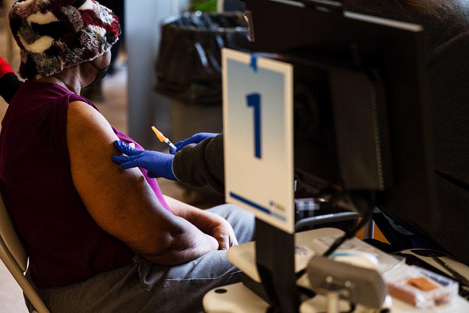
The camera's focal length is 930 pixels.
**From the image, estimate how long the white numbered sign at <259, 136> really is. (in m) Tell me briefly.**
0.28 m end to end.

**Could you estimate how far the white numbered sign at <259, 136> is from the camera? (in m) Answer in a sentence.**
It's 1.54 m away.

